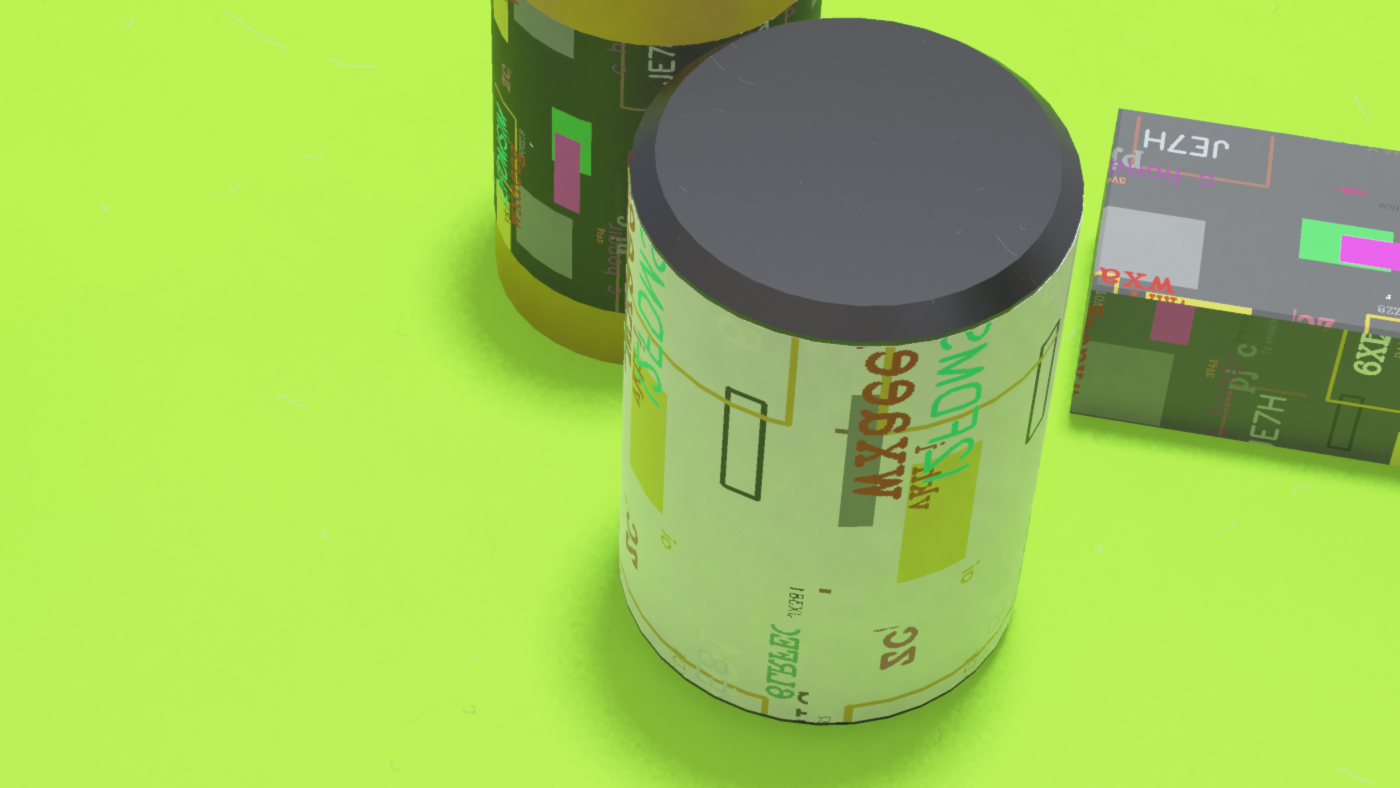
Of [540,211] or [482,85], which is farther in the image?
[482,85]

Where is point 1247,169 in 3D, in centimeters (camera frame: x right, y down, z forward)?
(10.6, -4.3, 64.7)

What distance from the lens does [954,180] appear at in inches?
21.22

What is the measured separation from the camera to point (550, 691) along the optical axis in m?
0.60

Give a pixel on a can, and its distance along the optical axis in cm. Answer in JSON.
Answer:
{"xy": [839, 363], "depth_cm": 52.5}

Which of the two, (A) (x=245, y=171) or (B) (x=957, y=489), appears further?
(A) (x=245, y=171)

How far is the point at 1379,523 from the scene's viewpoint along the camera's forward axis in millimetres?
638

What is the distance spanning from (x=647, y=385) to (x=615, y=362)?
0.324 feet

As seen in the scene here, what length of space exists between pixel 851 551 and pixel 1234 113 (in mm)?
194

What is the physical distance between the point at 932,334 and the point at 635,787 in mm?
116

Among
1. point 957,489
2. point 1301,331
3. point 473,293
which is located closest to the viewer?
point 957,489

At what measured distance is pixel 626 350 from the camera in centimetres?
56.9

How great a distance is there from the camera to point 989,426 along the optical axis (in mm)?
547

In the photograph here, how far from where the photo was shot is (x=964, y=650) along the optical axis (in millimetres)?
596

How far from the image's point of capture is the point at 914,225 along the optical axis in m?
0.53

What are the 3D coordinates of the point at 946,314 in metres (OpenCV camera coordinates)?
(0.038, -0.012, 0.522)

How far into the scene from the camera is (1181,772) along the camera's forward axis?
23.55 inches

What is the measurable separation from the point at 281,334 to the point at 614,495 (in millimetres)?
77
